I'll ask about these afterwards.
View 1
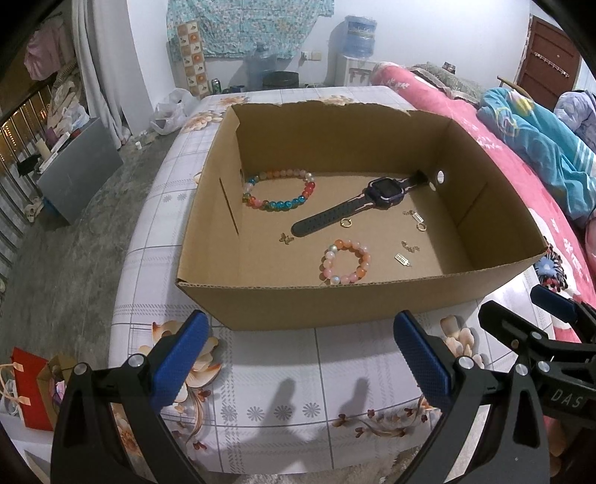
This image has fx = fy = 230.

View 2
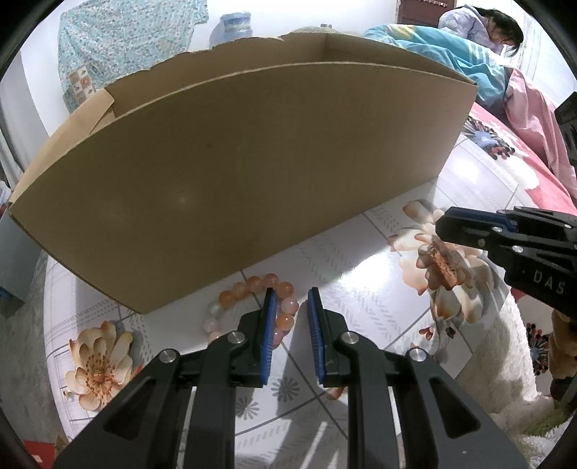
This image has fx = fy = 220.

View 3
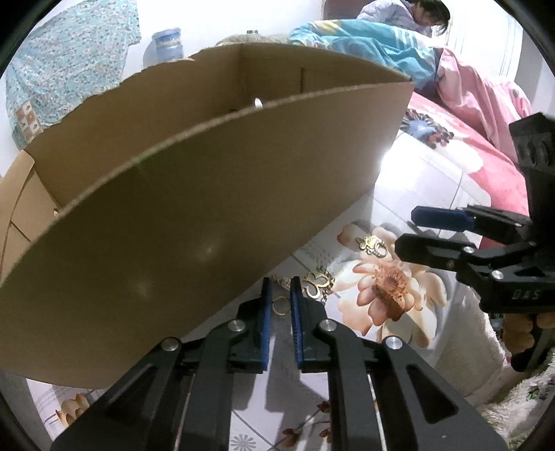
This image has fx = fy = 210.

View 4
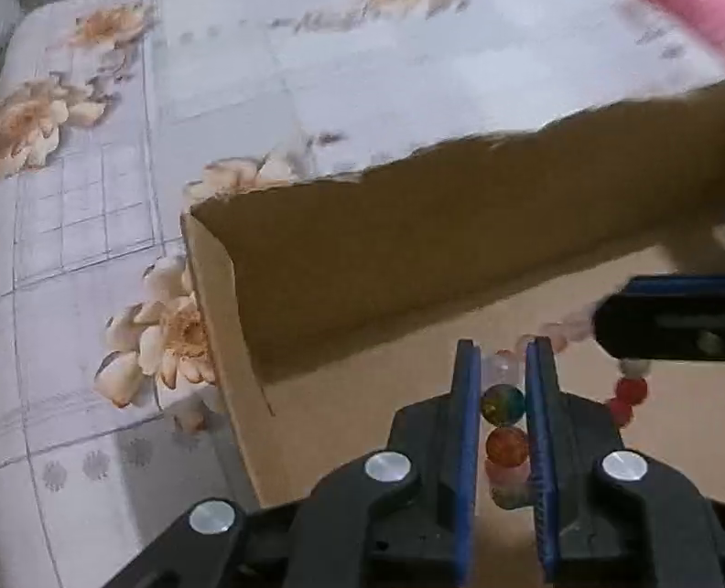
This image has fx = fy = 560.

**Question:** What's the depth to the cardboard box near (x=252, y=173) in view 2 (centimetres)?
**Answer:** 8.2cm

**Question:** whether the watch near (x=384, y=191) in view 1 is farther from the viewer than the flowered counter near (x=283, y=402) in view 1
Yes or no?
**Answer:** Yes

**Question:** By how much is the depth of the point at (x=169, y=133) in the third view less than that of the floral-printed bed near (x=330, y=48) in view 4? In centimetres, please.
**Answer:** 18.2cm

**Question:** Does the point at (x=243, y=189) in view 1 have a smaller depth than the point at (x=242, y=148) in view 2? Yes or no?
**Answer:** No

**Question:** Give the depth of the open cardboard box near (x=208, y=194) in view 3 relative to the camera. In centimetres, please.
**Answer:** 5.4cm

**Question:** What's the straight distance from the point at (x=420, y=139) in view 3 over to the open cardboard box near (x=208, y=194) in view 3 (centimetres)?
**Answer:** 32.0cm

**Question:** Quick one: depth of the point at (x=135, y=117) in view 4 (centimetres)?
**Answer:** 36.0cm

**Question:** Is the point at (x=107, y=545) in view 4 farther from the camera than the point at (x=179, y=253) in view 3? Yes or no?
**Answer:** Yes

